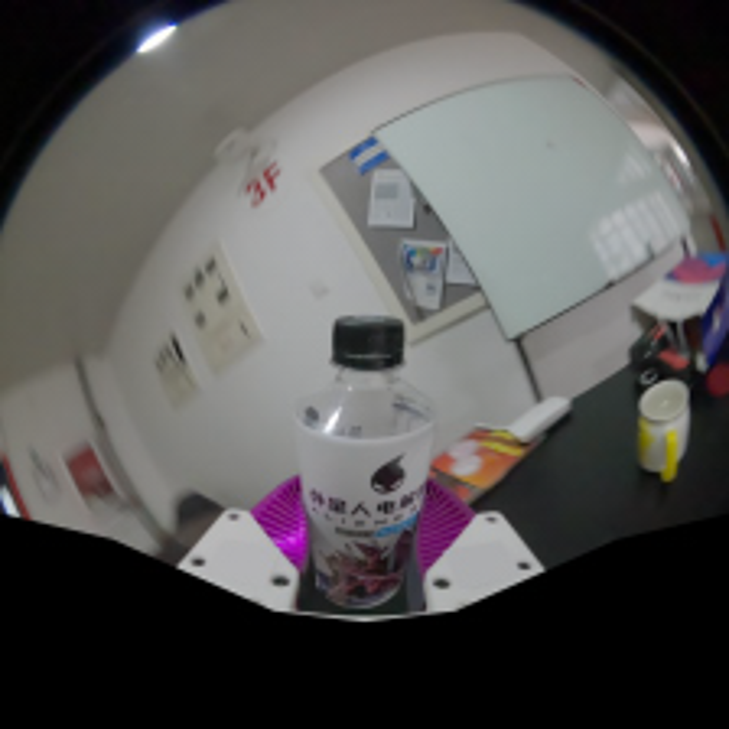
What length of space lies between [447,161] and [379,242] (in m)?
0.543

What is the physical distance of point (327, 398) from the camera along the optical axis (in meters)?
0.103

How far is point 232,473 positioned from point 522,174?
8.320 ft

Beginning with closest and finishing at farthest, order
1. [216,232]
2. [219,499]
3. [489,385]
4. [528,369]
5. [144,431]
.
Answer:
[528,369], [489,385], [216,232], [219,499], [144,431]

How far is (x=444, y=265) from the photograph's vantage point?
3.789ft

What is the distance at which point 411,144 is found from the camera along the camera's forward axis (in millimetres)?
756

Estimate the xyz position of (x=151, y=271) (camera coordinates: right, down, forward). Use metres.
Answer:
(-1.826, -0.784, 1.812)

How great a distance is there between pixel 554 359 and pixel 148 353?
3018mm

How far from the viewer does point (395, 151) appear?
782 mm

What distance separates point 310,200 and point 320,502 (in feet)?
4.939

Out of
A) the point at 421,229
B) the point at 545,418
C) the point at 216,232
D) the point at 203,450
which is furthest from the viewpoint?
the point at 203,450

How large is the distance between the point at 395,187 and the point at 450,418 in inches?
44.57

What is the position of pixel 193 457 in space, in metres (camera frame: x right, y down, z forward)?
(-1.562, 0.854, 2.149)

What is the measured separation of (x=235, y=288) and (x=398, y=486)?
5.634 feet

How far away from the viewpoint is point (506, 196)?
26.84 inches

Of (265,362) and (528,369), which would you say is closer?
(528,369)

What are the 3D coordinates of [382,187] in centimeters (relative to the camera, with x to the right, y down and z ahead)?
(8.1, -82.3, 114.5)

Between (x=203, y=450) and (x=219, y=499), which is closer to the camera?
(x=203, y=450)

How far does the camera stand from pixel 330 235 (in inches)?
51.16

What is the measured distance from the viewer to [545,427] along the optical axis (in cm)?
43.2

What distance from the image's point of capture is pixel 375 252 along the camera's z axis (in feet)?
4.043

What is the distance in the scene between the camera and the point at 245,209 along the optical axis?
55.32 inches

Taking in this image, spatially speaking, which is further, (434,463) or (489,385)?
(489,385)
